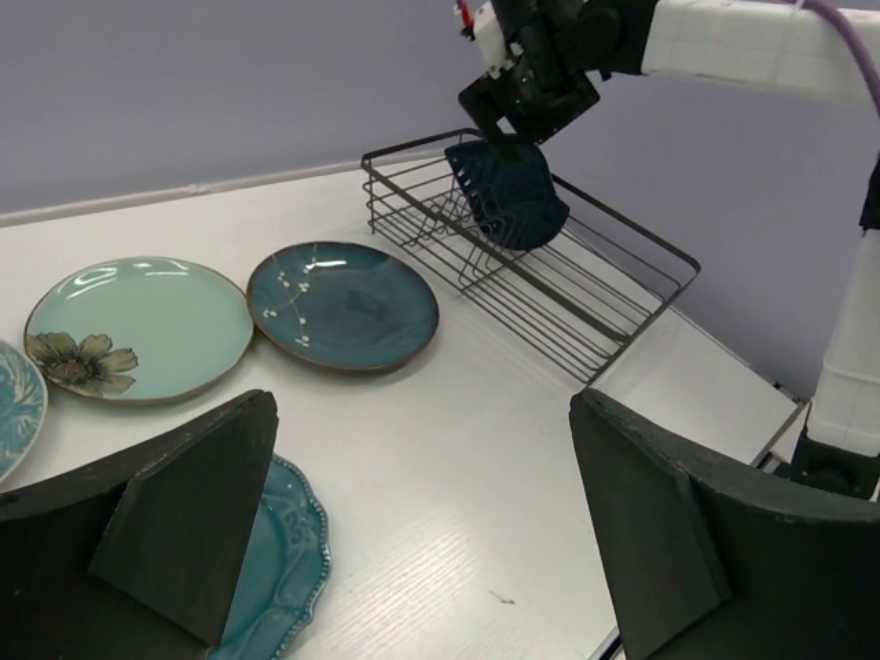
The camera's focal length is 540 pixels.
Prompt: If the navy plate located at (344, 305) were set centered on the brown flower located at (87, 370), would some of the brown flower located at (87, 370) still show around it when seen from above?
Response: no

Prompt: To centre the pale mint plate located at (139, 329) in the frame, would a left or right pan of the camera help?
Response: left

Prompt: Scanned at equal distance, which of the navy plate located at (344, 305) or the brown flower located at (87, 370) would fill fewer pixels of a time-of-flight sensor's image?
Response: the brown flower

